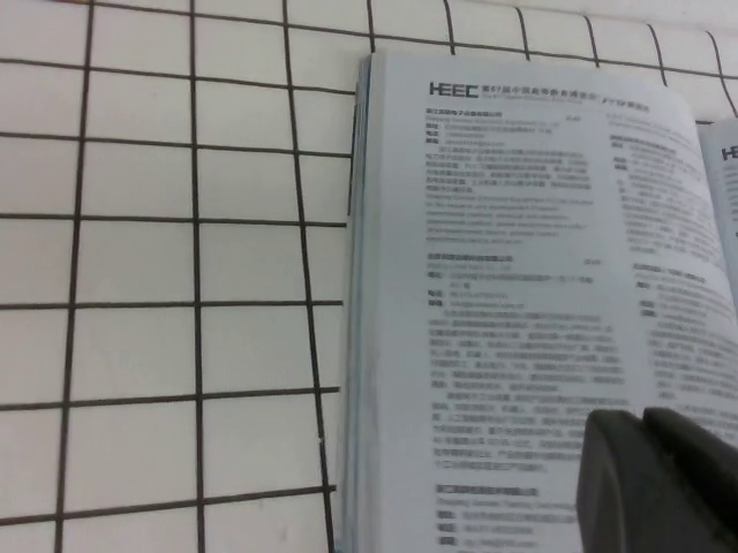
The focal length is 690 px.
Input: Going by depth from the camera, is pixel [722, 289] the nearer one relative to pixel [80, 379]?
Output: no
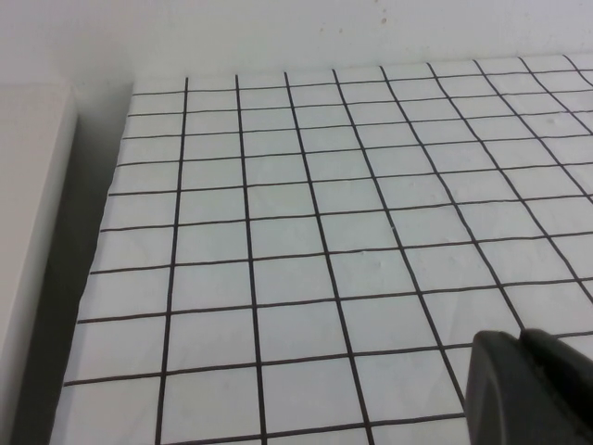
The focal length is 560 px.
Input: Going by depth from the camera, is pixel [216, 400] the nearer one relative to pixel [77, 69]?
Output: yes
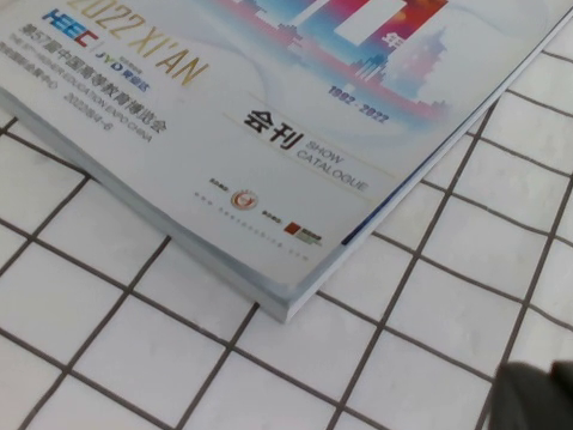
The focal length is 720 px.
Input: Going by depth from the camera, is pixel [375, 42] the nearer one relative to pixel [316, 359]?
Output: no
